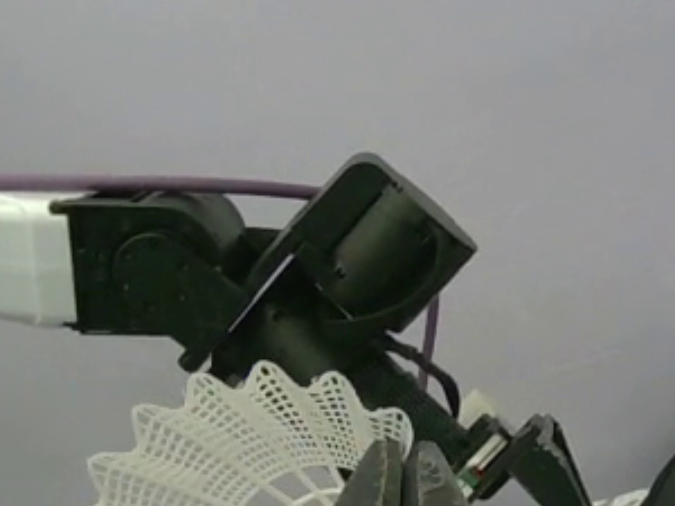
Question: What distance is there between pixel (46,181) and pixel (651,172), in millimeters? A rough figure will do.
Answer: 532 mm

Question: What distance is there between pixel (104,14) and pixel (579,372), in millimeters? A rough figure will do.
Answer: 500 mm

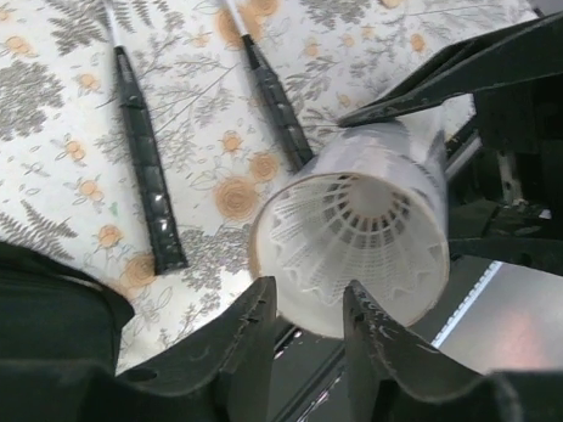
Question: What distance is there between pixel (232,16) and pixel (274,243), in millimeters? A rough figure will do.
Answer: 361 mm

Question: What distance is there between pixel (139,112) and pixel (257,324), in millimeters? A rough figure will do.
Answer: 345 mm

